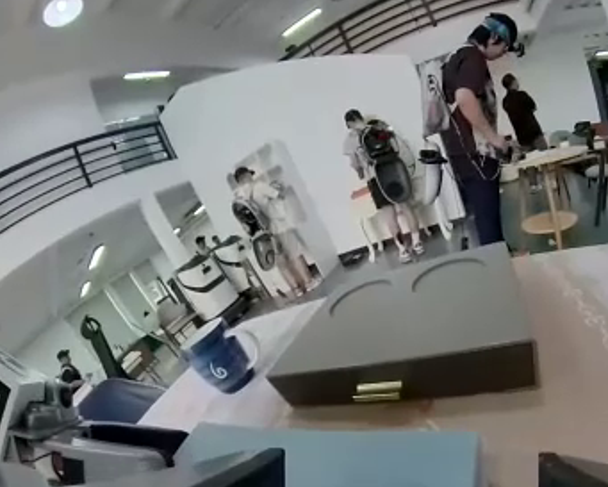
(1) Find the depth of the surface at (x=375, y=411). Measure in m. Round it. Answer in JSON.
Solution: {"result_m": 0.2}
(2) How far is the surface at (x=204, y=193) from where the picture was taken? Measure in m. Round it. Answer in JSON.
Solution: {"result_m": 4.9}
(3) Work out which of the surface at (x=328, y=186) and the surface at (x=359, y=371) is closer to the camera. Answer in JSON.
Solution: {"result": "surface at (x=359, y=371)"}
(4) Tell me the distance between the surface at (x=204, y=193) and the surface at (x=328, y=186). Measure in m. Round it. Answer in JSON.
Solution: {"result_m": 2.3}
(5) What's the depth to the surface at (x=553, y=134)? Measure in m. Round it. Answer in JSON.
Solution: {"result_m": 2.3}
(6) Tell me how far into the scene the surface at (x=539, y=195) sits, measured from the camera. Measure in m. Round it. Answer in JSON.
Solution: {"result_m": 2.6}
(7) is the camera less than 0.22 m away from the surface at (x=443, y=339)
Answer in JSON.
Solution: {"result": true}
(8) If you measured straight from the surface at (x=553, y=134) to the surface at (x=539, y=195) with a ruler, what would you get? Measure in m. Round it. Answer in JSON.
Solution: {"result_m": 0.8}
